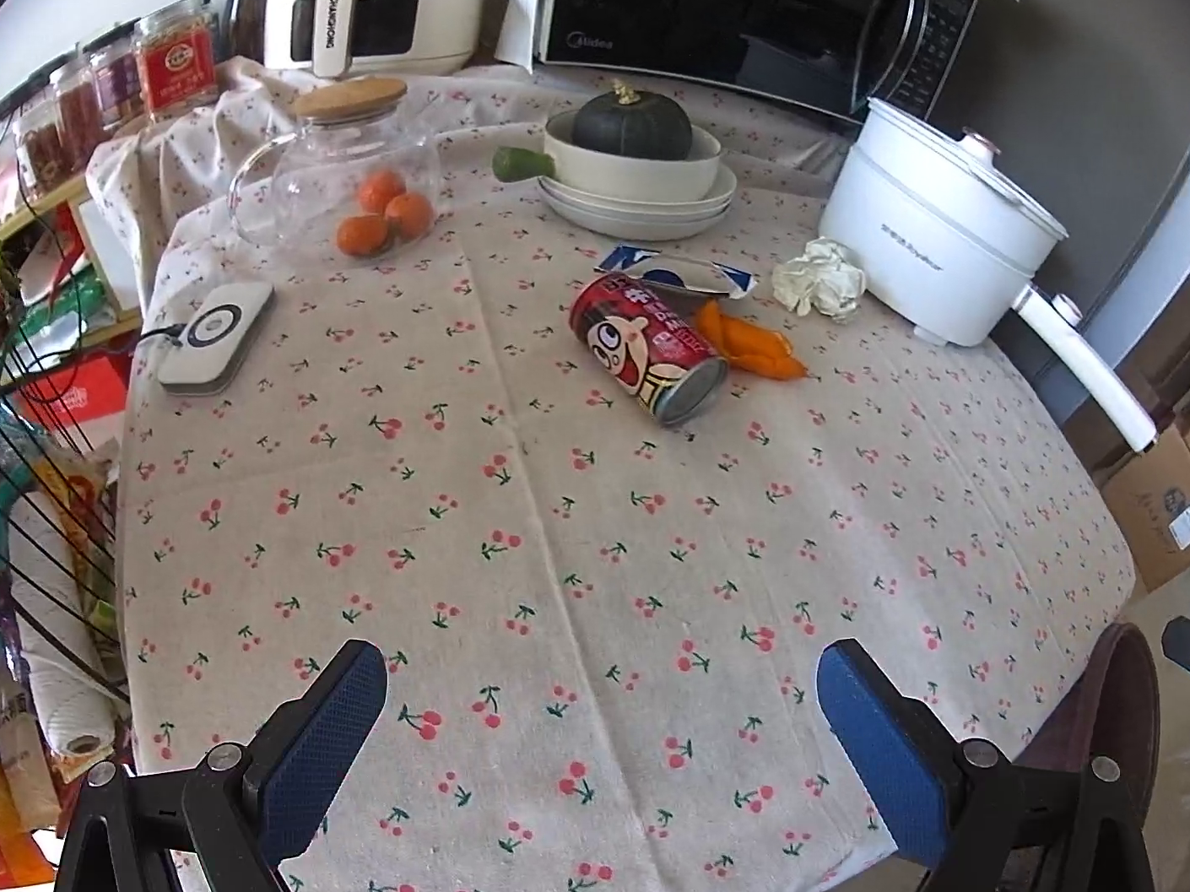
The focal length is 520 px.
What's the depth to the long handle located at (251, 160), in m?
~0.230 m
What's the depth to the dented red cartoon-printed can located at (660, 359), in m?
~0.258 m
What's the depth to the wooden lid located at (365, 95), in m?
~0.247 m
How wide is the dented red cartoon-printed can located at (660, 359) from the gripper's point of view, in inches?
~1.9 in
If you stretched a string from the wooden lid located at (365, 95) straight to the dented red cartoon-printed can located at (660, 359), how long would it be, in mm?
~282 mm
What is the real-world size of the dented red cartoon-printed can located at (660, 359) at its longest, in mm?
~95 mm
